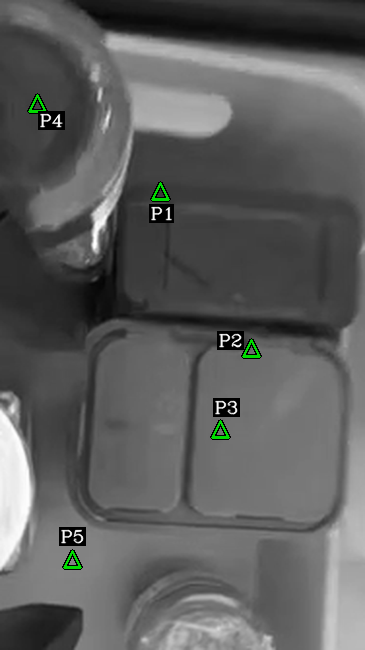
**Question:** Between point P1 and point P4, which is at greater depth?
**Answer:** That's point P1.

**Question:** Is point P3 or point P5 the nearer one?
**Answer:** That's point P3.

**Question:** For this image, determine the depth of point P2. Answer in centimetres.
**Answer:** Its depth is about 14.5 centimeters.

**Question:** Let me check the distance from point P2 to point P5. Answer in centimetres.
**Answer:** Approximately 11.0 centimeters.

